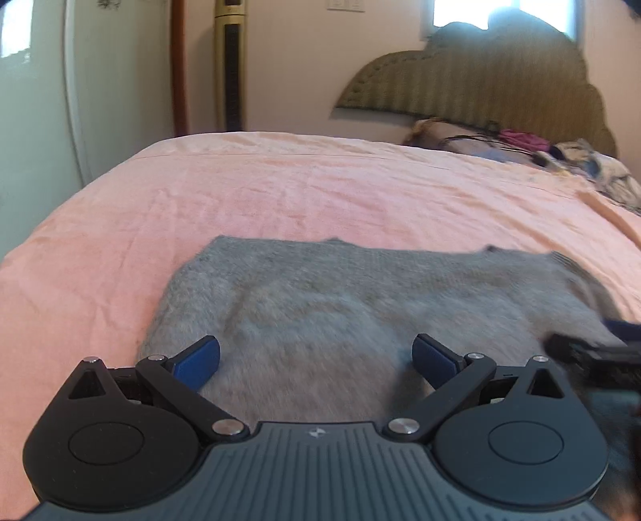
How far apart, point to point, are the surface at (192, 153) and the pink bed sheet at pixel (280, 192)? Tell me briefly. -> The distance is about 247 millimetres.
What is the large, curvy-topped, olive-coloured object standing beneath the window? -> A headboard
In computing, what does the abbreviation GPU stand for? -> Graphics processing unit
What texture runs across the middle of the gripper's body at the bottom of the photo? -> Parallel ridges
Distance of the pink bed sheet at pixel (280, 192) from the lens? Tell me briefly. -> About 355 millimetres from the camera.
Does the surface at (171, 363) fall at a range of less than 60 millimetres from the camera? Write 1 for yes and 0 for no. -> 0
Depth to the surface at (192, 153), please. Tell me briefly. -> Approximately 481 millimetres.
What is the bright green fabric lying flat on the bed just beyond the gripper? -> The fabric lying just beyond the gripper is grey, not bright green.
